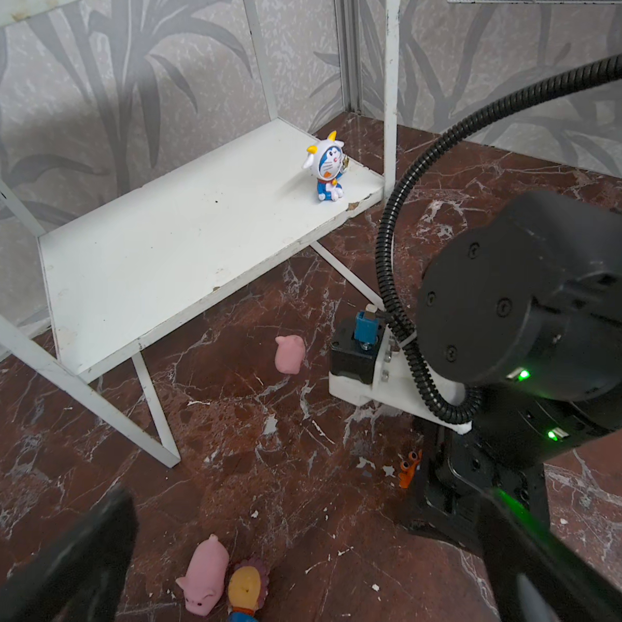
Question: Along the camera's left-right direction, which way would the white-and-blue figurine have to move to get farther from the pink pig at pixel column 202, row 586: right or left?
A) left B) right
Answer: B

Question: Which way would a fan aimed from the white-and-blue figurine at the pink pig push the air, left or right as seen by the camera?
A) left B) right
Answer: A

